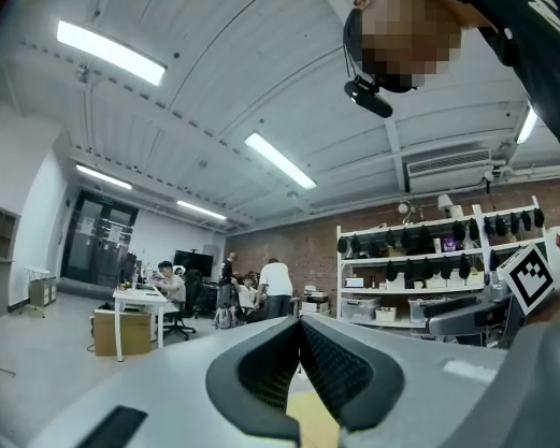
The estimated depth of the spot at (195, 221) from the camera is 494 centimetres.
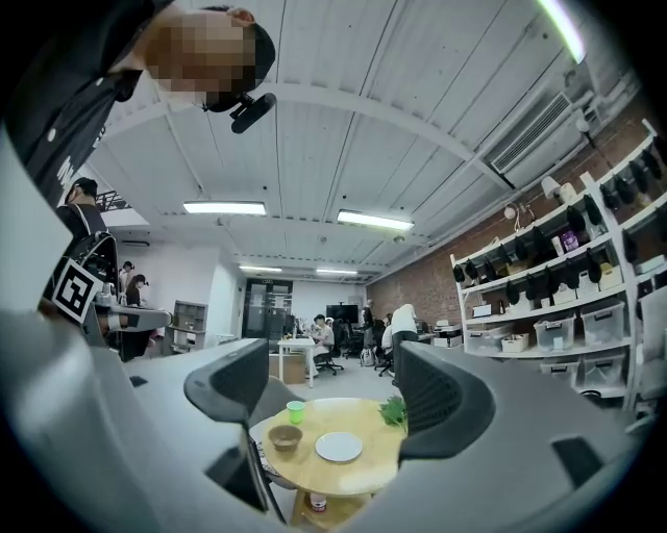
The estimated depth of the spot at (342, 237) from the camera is 354 centimetres.
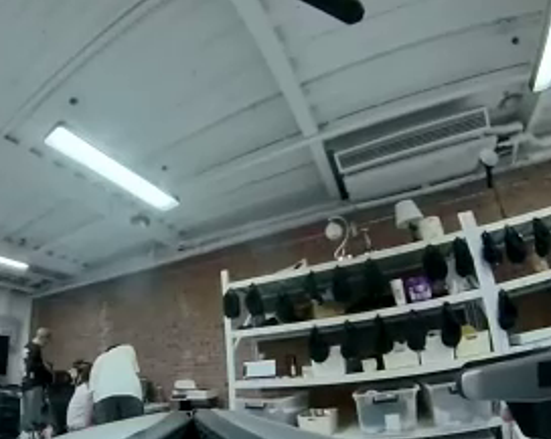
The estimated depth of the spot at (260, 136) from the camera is 258 centimetres.
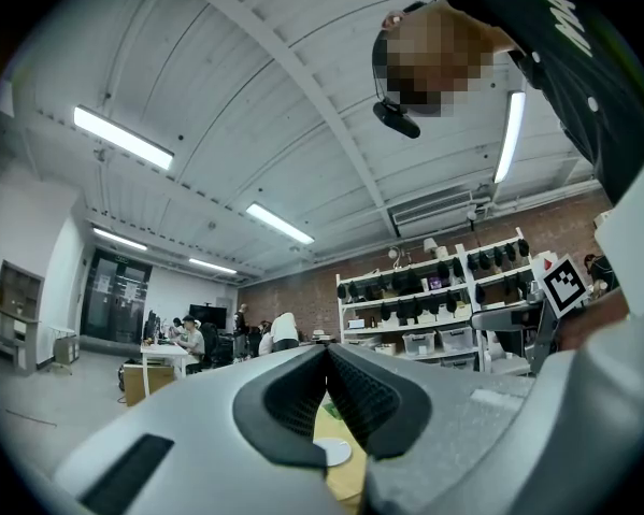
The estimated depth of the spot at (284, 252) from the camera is 397 centimetres.
